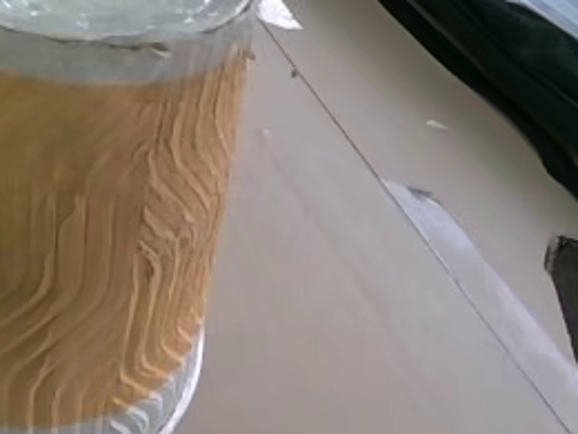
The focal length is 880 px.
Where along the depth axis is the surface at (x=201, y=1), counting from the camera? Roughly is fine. ~124 millimeters
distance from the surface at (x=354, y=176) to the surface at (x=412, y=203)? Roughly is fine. ~24 millimeters
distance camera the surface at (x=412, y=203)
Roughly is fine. ~346 millimeters
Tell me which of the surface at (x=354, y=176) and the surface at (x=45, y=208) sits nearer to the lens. the surface at (x=45, y=208)
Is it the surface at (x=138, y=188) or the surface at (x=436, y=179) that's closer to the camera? the surface at (x=138, y=188)
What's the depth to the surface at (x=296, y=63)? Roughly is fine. ~389 millimeters
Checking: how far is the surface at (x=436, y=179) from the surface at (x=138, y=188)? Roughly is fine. ~249 millimeters
